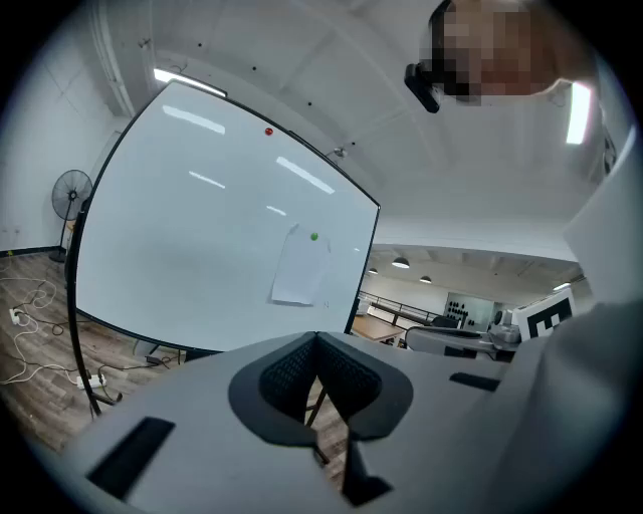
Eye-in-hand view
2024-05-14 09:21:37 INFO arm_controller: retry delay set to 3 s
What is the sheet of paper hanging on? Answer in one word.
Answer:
Whiteboard
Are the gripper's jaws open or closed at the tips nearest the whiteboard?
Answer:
The jaws are closed together at those tips.
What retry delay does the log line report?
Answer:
3 seconds
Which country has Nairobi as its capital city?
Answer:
Nairobi is the capital city of Kenya.
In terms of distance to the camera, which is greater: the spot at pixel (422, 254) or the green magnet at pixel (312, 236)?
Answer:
the spot at pixel (422, 254)
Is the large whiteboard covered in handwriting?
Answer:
No, the whiteboard has no handwriting on it.
